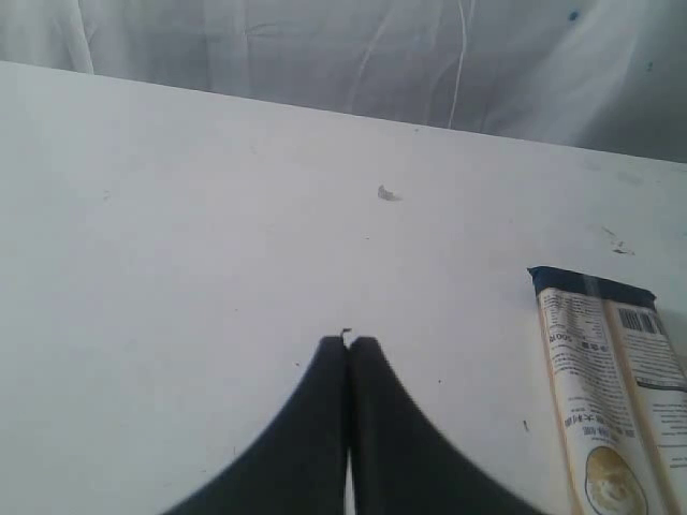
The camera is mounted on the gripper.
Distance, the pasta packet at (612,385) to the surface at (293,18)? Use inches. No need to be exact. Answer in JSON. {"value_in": 25}
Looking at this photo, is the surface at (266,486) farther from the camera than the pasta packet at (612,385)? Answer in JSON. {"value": false}
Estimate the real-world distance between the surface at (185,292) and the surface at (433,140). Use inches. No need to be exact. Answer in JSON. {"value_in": 16}
